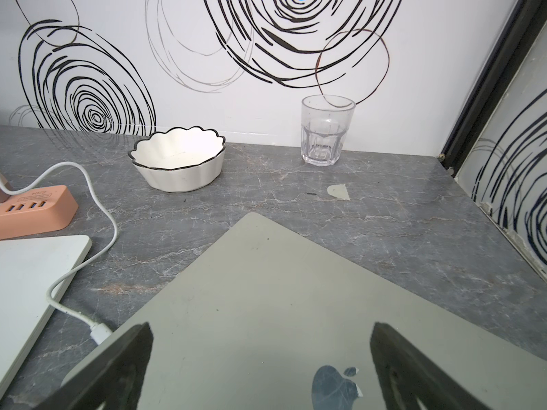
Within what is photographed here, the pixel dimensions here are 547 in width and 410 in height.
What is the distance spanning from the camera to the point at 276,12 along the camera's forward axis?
0.385m

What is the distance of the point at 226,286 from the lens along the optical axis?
206 millimetres

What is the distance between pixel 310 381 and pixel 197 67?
49.1 centimetres

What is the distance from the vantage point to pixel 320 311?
192 mm

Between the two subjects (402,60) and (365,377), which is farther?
(402,60)

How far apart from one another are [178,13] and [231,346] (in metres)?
0.492

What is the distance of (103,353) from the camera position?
0.072 meters

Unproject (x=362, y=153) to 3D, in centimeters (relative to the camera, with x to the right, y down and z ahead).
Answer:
(16.5, -9.1, 44.0)

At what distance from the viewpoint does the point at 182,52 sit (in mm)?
428

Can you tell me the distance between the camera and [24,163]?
14.93 inches

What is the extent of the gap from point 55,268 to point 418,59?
56.6 centimetres

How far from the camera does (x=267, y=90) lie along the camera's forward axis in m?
0.449

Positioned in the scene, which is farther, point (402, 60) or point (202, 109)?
point (202, 109)

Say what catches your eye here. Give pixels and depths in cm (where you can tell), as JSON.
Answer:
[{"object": "white cable", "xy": [102, 213]}, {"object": "closed grey laptop", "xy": [260, 302], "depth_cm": 19.6}]

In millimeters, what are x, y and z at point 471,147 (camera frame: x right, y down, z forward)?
(354, -97, 431)

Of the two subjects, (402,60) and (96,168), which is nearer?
(96,168)

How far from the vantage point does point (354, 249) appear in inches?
10.27

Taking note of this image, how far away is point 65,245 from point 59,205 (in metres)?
0.061
